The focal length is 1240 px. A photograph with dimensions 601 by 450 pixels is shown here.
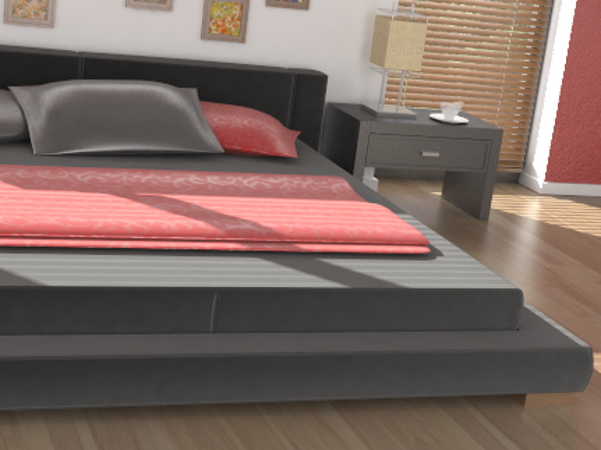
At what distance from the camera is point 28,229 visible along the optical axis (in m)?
3.38

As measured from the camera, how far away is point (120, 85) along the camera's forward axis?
184 inches

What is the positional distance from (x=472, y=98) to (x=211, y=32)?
153 cm

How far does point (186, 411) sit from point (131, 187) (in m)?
1.04

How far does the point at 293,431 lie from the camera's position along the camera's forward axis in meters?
3.16

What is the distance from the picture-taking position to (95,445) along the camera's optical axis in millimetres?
2958

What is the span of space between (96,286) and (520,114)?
3.75m

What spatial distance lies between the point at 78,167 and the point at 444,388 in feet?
4.95

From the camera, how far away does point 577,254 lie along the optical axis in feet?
17.2

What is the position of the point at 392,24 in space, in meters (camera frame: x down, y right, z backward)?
(-0.87, 0.40, -5.34)

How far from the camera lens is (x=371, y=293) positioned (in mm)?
3382

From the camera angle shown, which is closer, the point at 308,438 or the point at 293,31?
the point at 308,438

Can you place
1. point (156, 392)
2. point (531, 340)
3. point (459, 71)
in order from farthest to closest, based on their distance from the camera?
point (459, 71) → point (531, 340) → point (156, 392)

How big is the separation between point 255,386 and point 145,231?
23.9 inches

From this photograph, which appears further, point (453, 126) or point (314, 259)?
point (453, 126)

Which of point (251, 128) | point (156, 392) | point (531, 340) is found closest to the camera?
point (156, 392)

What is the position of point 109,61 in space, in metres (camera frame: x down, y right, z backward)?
(-0.67, -0.78, -5.10)

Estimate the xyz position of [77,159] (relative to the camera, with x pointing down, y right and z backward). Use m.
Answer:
(-0.23, -0.79, -4.42)

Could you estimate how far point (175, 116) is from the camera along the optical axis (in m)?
4.65

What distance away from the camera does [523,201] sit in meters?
6.09

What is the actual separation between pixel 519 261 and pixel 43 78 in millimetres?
2059

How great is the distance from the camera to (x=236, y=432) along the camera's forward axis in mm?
3116

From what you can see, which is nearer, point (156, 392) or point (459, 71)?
point (156, 392)
